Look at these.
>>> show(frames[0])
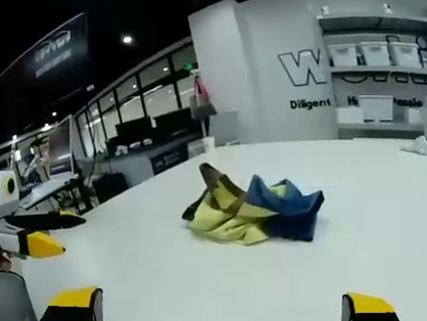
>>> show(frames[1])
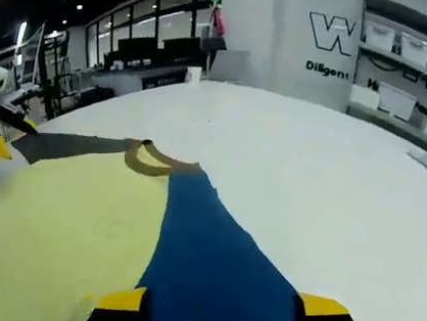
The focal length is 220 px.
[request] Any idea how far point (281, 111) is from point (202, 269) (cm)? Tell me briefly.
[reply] It's about 59.4 cm.
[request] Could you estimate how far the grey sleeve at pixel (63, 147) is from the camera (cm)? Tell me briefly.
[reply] Looks like 37.9 cm.
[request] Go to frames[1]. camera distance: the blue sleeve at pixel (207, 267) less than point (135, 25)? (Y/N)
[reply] Y.
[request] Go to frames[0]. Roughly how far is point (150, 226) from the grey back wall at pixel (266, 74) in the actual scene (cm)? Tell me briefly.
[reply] Approximately 267.8 cm.
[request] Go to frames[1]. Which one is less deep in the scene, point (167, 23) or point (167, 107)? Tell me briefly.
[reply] Point (167, 107), I think.
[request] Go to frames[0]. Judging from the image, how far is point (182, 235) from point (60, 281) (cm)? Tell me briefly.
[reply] Approximately 27.4 cm.
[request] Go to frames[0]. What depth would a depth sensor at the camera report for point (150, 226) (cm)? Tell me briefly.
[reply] 46.3 cm from the camera.
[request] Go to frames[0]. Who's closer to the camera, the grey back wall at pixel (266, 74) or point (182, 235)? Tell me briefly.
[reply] Pretty sure it's point (182, 235).
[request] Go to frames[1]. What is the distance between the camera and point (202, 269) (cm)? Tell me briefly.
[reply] It's roughly 15.6 cm from the lens.
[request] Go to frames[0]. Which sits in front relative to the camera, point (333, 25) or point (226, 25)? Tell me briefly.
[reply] Point (333, 25) is nearer.
